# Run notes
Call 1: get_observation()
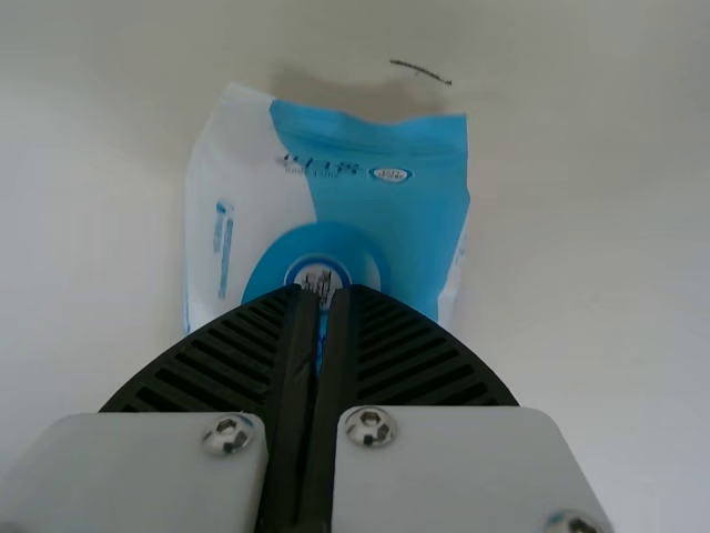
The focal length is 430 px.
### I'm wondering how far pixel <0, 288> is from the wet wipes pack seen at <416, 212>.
Approximately 0.176 m

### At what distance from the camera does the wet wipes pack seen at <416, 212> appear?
Approximately 0.122 m

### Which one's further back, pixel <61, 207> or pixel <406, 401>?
Pixel <61, 207>

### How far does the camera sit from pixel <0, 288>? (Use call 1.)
Approximately 0.178 m

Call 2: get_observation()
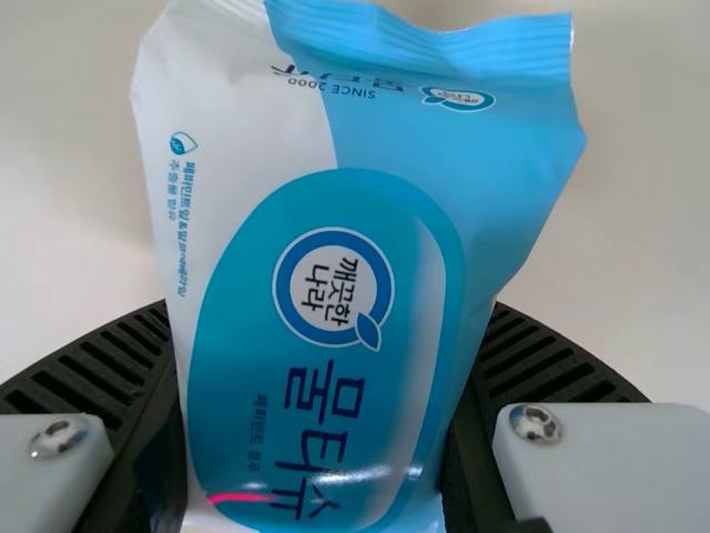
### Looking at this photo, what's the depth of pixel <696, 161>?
Approximately 0.146 m

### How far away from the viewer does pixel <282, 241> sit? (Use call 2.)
Approximately 0.074 m

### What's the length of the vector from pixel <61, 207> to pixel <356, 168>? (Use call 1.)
Approximately 0.124 m

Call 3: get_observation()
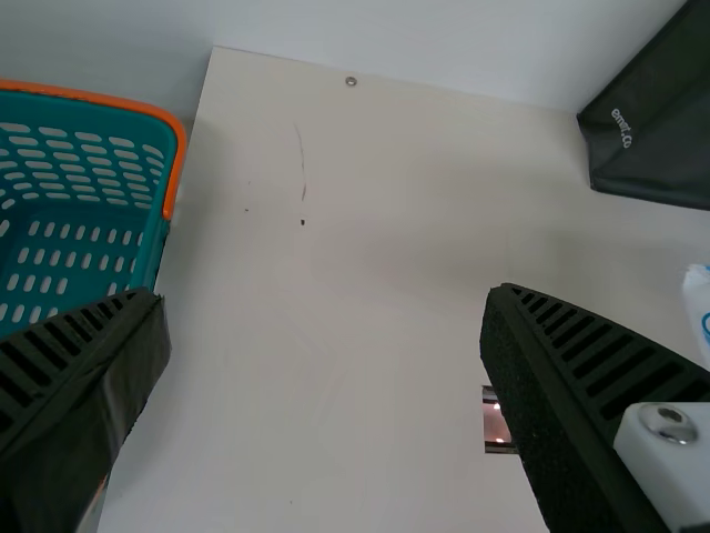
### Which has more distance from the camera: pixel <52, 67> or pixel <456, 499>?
Pixel <52, 67>

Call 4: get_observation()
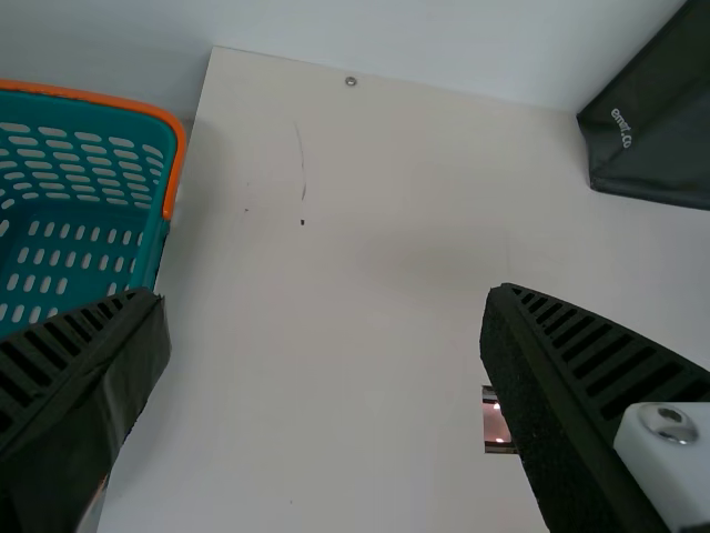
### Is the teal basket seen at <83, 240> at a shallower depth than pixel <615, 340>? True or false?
False

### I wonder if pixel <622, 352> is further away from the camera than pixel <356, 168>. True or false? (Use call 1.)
True

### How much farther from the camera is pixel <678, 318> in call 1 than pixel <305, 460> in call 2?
0.092 m

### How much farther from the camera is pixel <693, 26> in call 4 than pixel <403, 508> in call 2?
0.346 m

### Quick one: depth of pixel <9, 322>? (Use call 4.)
Approximately 0.484 m

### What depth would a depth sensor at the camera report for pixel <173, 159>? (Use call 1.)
Approximately 0.162 m

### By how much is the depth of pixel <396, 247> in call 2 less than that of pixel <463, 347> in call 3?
0.353 m

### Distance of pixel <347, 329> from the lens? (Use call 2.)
Approximately 0.076 m

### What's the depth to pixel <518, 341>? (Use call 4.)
Approximately 0.091 m

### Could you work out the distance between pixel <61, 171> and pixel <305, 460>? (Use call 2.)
Approximately 0.142 m

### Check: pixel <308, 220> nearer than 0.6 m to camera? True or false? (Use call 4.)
True

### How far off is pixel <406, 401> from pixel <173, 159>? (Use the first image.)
Approximately 0.129 m

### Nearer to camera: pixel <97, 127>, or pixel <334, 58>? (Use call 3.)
Pixel <97, 127>

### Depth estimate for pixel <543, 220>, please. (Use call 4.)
Approximately 0.508 m

